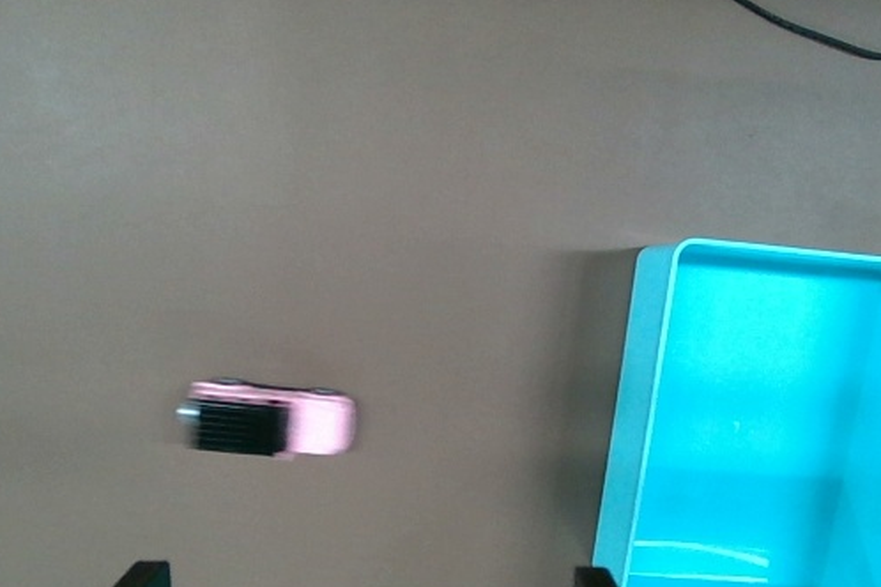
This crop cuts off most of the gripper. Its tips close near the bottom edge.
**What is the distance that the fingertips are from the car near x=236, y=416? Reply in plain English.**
Right now, the car near x=236, y=416 is 41.6 centimetres from the gripper tips.

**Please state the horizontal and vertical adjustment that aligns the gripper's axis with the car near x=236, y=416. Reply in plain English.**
The alignment correction needed for the car near x=236, y=416 in the gripper's own frame is 13.7 centimetres left and 5.6 centimetres down.

